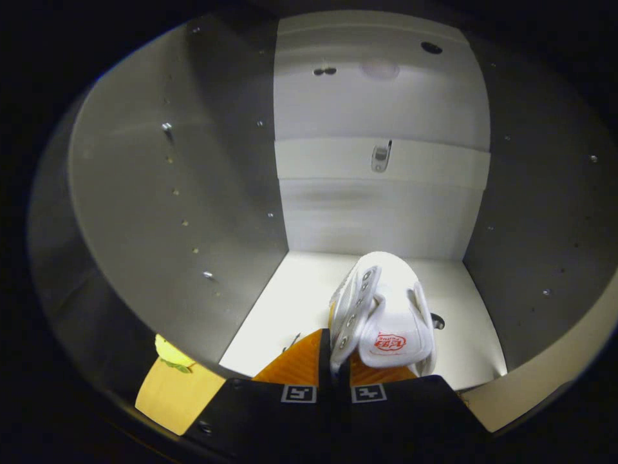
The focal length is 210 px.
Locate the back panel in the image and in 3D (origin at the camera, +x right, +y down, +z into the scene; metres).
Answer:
(382, 116), at (0.097, -0.188, 0.243)

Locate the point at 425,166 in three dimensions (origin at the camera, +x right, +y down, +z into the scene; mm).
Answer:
(164, -112, 259)

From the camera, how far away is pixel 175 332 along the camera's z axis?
0.470 ft

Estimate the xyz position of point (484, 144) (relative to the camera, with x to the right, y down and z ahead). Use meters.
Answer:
(0.254, -0.157, 0.207)

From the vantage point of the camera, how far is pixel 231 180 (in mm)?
228

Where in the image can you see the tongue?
(393, 339)

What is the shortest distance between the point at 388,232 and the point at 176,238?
301 millimetres

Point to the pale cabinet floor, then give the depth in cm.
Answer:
(299, 302), 28.0 cm

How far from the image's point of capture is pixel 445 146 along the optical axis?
0.233m

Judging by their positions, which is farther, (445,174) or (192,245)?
(445,174)

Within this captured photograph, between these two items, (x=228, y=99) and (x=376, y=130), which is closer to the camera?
(x=228, y=99)

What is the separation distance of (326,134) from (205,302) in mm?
293

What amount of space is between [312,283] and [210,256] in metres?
0.167

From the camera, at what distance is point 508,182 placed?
6.81 inches

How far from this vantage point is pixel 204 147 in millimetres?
176

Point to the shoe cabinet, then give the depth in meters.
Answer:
[176, 193], 0.155 meters

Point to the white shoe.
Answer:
[383,309]

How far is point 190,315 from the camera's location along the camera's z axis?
167mm

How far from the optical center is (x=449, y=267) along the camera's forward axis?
299mm

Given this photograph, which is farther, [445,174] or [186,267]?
[445,174]

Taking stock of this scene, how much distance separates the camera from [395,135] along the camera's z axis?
0.824 ft

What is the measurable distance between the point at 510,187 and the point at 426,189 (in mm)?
132
